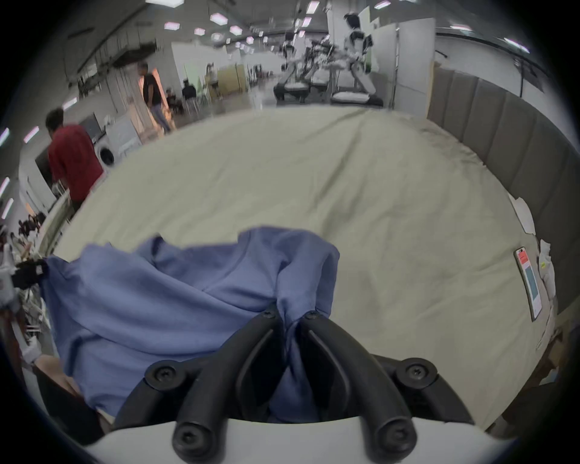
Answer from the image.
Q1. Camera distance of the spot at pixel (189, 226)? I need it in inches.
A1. 9.5 in

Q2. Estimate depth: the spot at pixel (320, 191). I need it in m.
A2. 0.260 m

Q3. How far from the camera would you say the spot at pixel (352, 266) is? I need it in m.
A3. 0.182 m

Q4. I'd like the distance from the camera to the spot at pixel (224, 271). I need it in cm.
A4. 14.6 cm

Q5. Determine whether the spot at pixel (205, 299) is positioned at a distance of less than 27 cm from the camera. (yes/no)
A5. yes

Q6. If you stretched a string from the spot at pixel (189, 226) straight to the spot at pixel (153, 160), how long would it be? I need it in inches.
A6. 20.5 in

